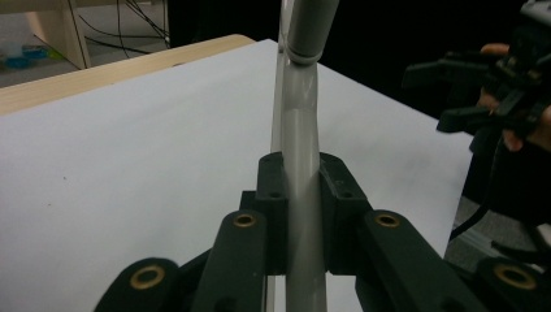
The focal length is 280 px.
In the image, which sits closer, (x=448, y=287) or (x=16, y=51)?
(x=448, y=287)

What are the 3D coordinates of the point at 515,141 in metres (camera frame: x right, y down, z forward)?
(0.226, -0.013, 0.261)

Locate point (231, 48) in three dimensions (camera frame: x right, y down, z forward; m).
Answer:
(-0.097, -0.246, 0.648)

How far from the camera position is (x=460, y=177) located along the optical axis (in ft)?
1.42

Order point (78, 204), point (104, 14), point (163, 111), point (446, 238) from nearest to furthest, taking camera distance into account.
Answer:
point (78, 204) < point (446, 238) < point (163, 111) < point (104, 14)

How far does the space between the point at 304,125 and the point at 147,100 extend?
14.41 inches

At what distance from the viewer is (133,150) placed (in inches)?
13.28

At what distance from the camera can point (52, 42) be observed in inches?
62.20

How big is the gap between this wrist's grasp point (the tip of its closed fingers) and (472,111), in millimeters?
212

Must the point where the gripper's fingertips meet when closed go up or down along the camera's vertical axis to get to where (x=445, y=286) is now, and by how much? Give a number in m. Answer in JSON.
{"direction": "down", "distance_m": 0.016}

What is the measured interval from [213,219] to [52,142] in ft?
0.69

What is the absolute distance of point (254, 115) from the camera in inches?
17.41

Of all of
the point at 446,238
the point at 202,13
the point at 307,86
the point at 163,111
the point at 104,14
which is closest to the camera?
the point at 307,86

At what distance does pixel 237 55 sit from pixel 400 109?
34.9 cm

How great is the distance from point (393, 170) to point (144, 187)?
33.2 cm

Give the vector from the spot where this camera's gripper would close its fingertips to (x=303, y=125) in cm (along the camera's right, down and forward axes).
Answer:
(0.1, -1.9, 0.1)

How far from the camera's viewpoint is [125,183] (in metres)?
0.30

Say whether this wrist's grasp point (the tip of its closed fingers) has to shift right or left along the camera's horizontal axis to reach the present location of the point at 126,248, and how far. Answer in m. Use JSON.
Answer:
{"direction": "left", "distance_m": 0.142}

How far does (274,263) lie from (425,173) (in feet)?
1.35

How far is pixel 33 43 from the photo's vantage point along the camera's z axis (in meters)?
1.62

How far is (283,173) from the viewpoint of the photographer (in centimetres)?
9.5

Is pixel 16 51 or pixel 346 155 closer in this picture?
pixel 346 155

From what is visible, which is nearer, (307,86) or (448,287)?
(448,287)

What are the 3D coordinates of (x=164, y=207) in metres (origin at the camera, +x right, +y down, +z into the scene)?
(-0.113, 0.054, 0.289)

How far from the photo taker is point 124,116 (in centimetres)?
37.8

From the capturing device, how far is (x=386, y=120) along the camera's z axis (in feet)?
1.68

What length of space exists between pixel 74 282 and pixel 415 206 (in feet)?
1.23
